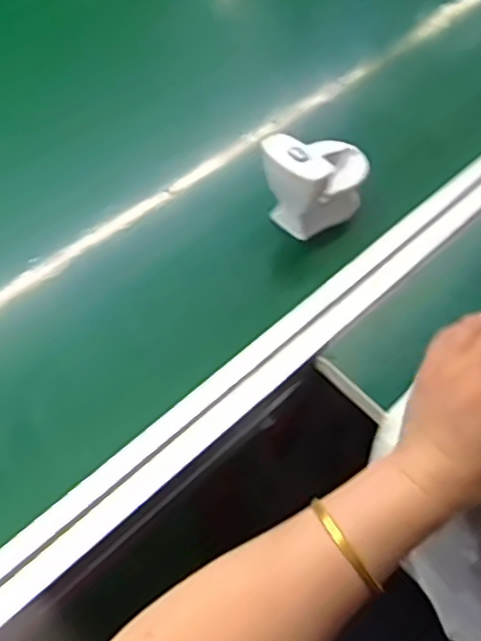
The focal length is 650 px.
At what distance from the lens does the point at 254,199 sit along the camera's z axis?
65.5cm

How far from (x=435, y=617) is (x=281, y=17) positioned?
1301mm

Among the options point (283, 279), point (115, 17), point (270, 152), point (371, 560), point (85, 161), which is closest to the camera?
point (371, 560)

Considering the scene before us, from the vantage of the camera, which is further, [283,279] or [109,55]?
[109,55]

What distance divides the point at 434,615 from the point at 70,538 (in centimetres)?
31.7

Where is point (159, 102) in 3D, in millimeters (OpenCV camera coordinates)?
(-193, -516, 1492)

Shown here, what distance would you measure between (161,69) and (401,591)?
3.952 feet

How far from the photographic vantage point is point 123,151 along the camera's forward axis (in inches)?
60.88

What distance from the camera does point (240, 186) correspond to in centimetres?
64.3

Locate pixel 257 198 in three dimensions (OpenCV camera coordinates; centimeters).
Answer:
(1.7, -12.5, 65.3)

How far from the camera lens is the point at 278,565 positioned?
406 mm

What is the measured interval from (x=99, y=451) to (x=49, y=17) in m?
1.009

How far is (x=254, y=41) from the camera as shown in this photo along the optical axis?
59.33 inches

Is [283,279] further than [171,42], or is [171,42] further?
[171,42]

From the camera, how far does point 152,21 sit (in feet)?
4.384

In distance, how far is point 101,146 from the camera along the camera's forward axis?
5.074 feet

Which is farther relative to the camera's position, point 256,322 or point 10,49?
point 10,49

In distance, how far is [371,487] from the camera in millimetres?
416

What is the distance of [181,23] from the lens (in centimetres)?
142.4

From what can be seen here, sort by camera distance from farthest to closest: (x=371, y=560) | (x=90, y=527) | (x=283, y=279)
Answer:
(x=283, y=279) > (x=90, y=527) > (x=371, y=560)

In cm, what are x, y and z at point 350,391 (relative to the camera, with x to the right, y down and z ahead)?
(8.7, 5.4, 53.2)

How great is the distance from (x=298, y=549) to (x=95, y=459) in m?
0.420

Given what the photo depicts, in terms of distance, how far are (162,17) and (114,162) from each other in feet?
1.225
